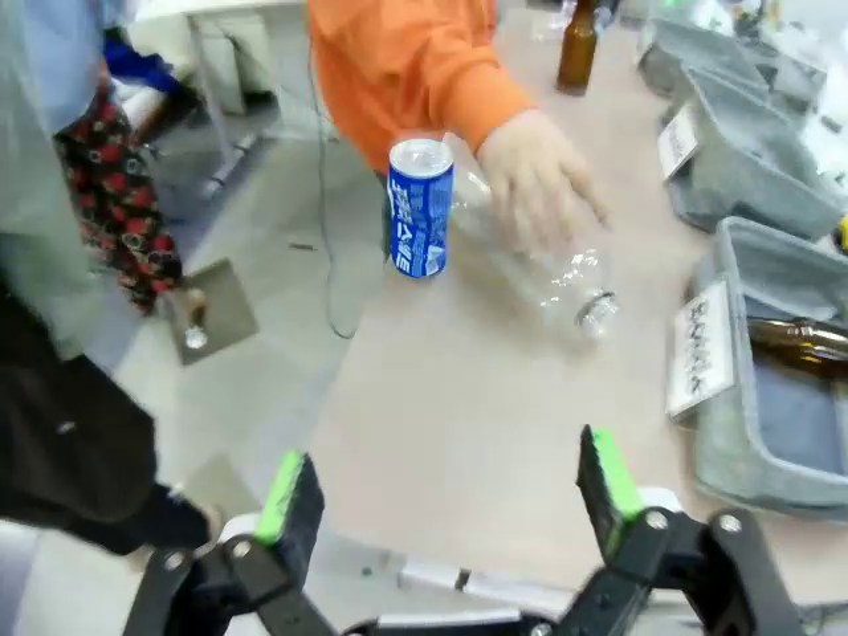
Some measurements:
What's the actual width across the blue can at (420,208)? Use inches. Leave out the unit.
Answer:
2.2
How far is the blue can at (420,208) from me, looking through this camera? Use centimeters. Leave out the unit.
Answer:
38.5
